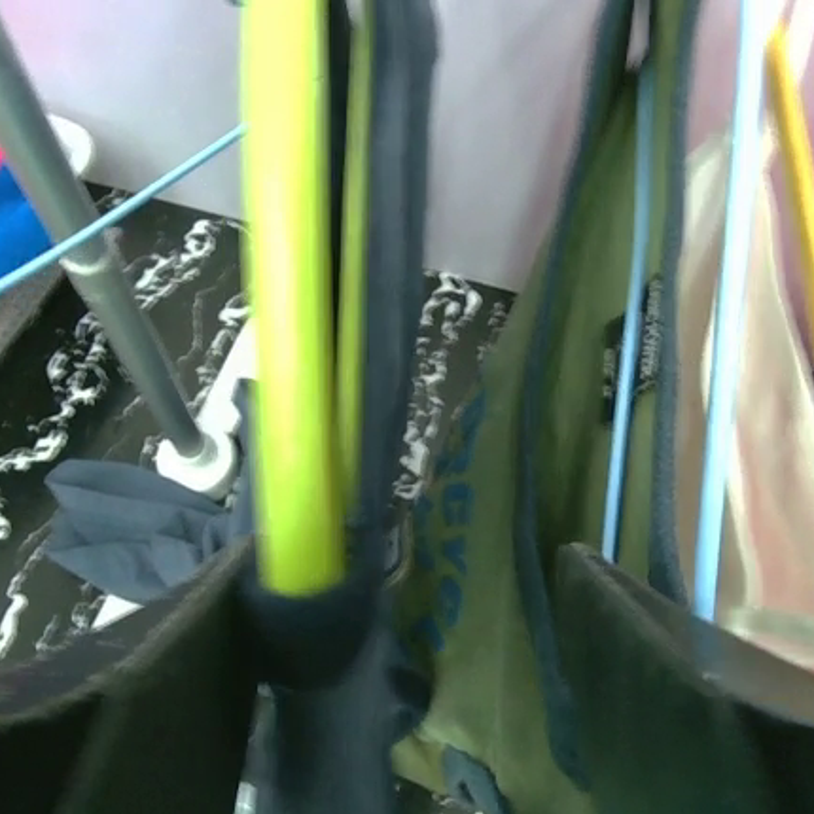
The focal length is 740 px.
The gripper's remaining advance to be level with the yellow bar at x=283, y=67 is 2.3 cm.
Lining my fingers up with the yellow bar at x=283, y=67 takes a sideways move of 1.6 cm to the left.
